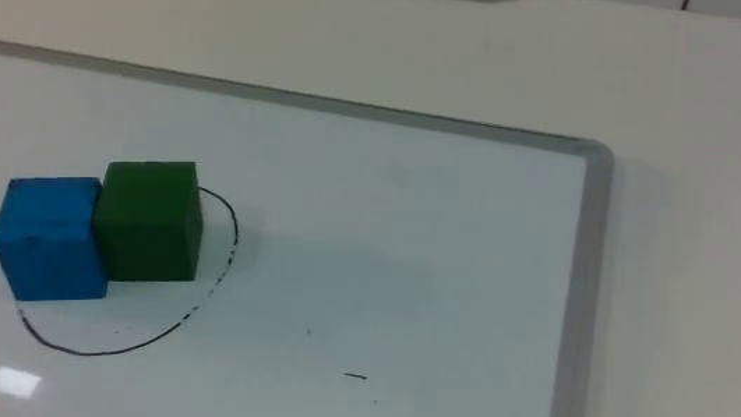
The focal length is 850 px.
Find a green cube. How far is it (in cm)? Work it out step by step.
Position in the image: (147, 221)
Edge pixels: (148, 162), (148, 279)
Size in pixels = 279 - 162 = 117 px
True size ≈ 6.6 cm
Depth = focal length × true size / size in pixels = 850 × 6.6 / 117 = 47.9 cm
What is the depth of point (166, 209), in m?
0.46
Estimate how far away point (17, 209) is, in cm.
45.1
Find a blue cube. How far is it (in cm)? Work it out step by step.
Position in the image: (43, 243)
Edge pixels: (47, 179), (50, 299)
Size in pixels = √((50 - 47)² + (299 - 179)²) = 120 px
True size ≈ 6.6 cm
Depth = focal length × true size / size in pixels = 850 × 6.6 / 120 = 46.8 cm
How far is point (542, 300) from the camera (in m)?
0.48
